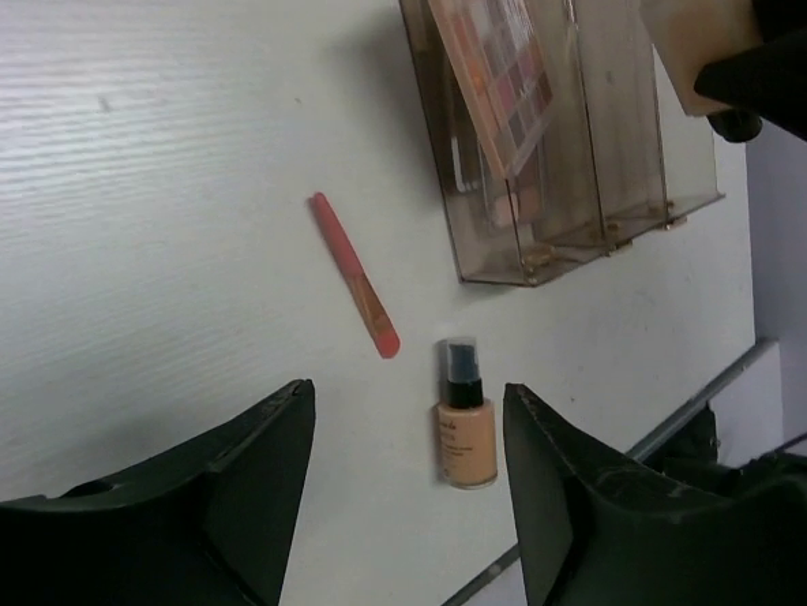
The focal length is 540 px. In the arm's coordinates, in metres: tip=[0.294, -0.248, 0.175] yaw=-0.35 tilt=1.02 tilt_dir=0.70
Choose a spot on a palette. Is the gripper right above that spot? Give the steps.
Palette: pixel (488, 37)
Going straight down, the gripper lands at: (226, 352)
Error right in the image: about 0.104 m
Error up in the image: about 0.156 m
Image right, in the arm's axes = (cos(yaw), sin(yaw)) = (cos(-0.35), sin(-0.35)) = (0.939, -0.343)
Image up, in the arm's axes = (-sin(yaw), cos(yaw)) = (0.343, 0.939)
Move = error right * image right + error up * image up = 0.104 * (0.939, -0.343) + 0.156 * (0.343, 0.939) = (0.151, 0.111) m
Target = tip + move = (0.294, -0.248) + (0.151, 0.111) = (0.445, -0.137) m
Length of the move = sqrt(0.151^2 + 0.111^2) = 0.187 m
Lined up (within 0.02 m)? 0.187 >= 0.02, so no
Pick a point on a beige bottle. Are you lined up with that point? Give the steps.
Beige bottle: pixel (468, 430)
Going straight down, the gripper lands at: (226, 352)
Error right in the image: about 0.139 m
Error up in the image: about -0.055 m
Image right, in the arm's axes = (cos(yaw), sin(yaw)) = (cos(-0.35), sin(-0.35)) = (0.939, -0.343)
Image up, in the arm's axes = (-sin(yaw), cos(yaw)) = (0.343, 0.939)
Move = error right * image right + error up * image up = 0.139 * (0.939, -0.343) + (-0.055) * (0.343, 0.939) = (0.112, -0.099) m
Target = tip + move = (0.294, -0.248) + (0.112, -0.099) = (0.406, -0.347) m
Length of the move = sqrt(0.112^2 + (-0.099)^2) = 0.149 m
Lined up (within 0.02 m)? 0.149 >= 0.02, so no
